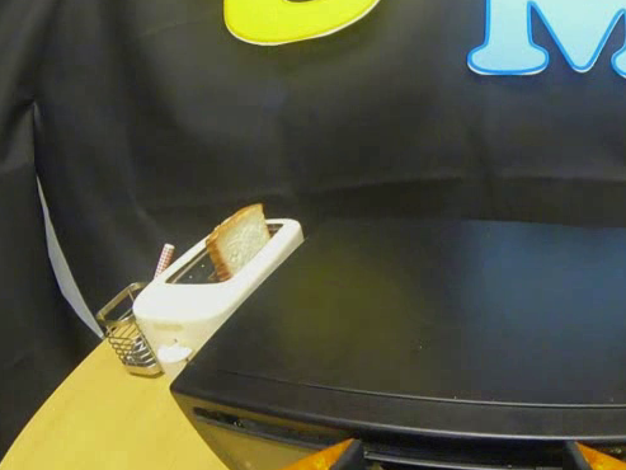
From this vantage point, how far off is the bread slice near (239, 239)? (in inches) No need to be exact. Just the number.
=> 16
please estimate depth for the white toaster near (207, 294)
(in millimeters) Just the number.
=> 323
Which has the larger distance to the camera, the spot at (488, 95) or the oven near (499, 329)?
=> spot at (488, 95)
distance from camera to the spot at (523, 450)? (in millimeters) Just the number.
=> 107
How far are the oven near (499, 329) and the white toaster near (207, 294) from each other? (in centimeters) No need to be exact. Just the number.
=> 23
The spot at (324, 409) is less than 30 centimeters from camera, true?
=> Yes.
